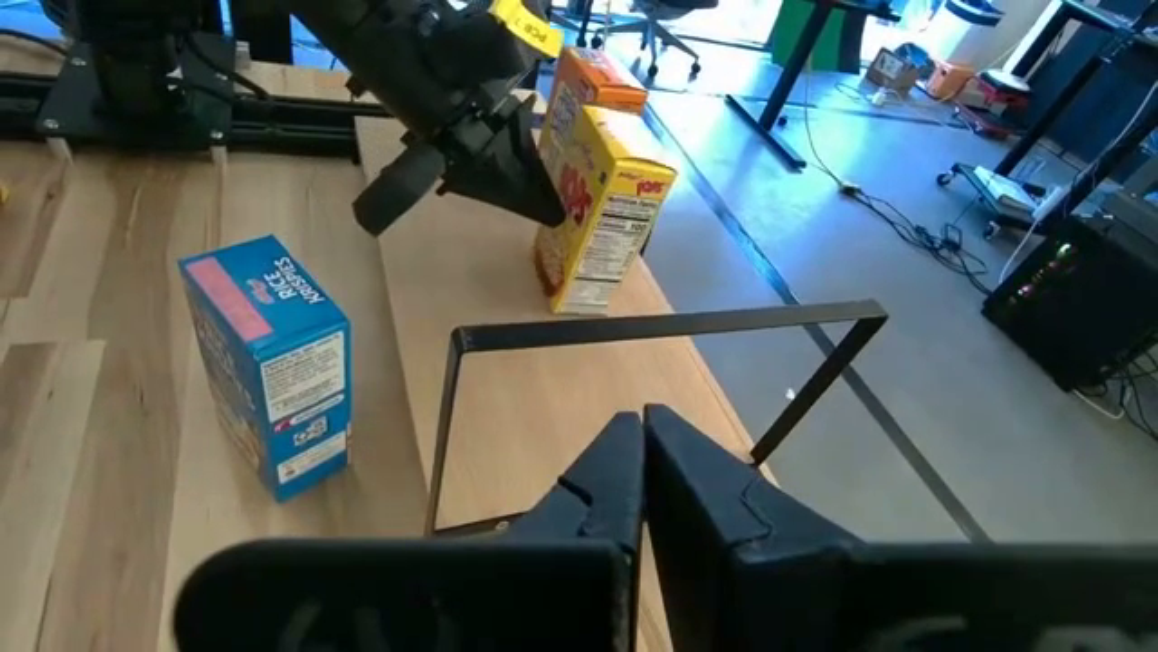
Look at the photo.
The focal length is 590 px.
The object referred to as the yellow box at (612, 178) is roughly 139 millimeters long.
Straight-line distance, the blue box at (272, 325) to the yellow box at (612, 178): 194 millimeters.
